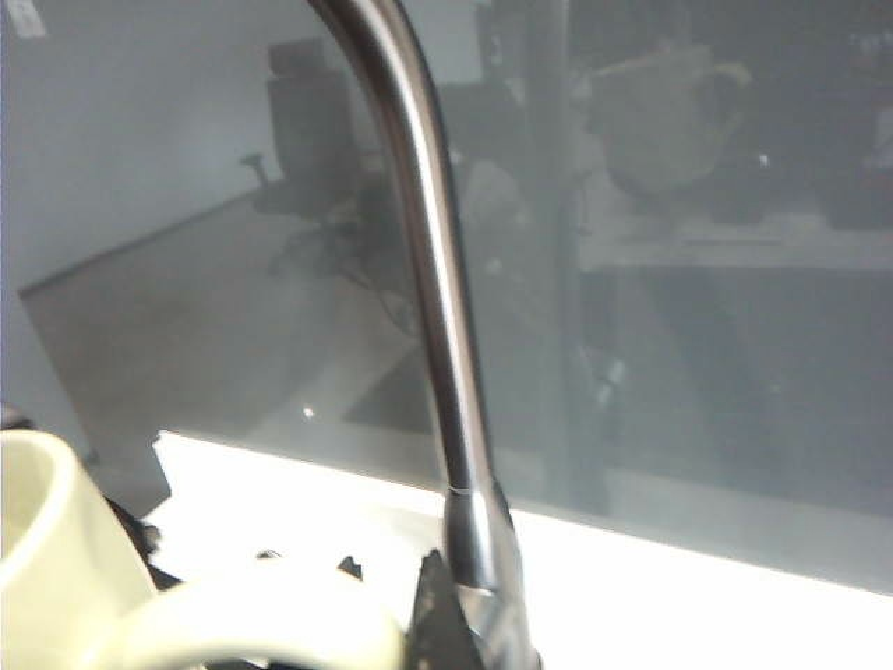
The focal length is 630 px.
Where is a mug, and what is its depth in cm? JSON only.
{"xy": [662, 129], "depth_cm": 26.0}
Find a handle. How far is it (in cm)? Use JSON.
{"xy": [271, 610], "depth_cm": 7.1}
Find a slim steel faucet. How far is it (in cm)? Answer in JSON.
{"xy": [373, 31], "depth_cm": 19.7}
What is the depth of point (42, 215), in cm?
48.2
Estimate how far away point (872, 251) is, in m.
0.249
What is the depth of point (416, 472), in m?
0.430
